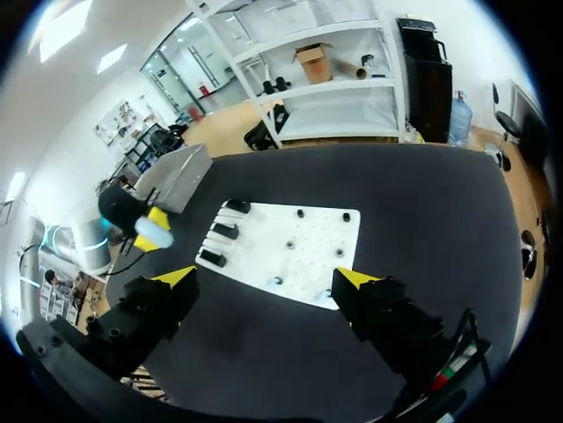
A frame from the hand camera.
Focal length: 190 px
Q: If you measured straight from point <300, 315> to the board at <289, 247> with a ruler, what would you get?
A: They're about 0.109 m apart.
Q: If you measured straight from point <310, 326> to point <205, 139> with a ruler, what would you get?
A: They're about 3.180 m apart.
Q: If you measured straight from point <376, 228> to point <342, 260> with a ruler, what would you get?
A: They're about 0.074 m apart.
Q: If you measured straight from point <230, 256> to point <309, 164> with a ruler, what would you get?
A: They're about 0.253 m apart.
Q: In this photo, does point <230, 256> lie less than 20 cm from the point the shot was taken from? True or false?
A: False.
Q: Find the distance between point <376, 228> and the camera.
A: About 0.253 m.
